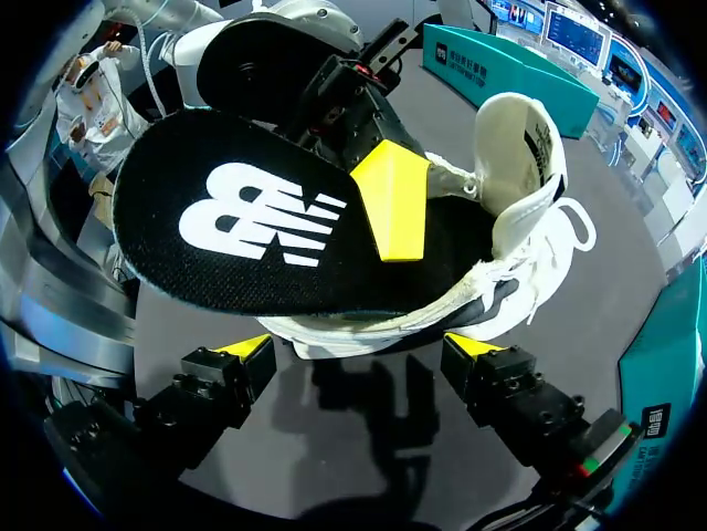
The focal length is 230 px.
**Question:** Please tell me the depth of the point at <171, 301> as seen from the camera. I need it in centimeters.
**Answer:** 21.6 cm

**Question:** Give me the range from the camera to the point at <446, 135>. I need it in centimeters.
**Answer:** 30.8 cm

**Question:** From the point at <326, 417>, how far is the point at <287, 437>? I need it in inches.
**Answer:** 1.7 in

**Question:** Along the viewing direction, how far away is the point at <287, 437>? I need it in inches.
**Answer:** 5.9 in

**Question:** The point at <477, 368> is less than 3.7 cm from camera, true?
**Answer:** No

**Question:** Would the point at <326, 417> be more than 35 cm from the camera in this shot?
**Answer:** No

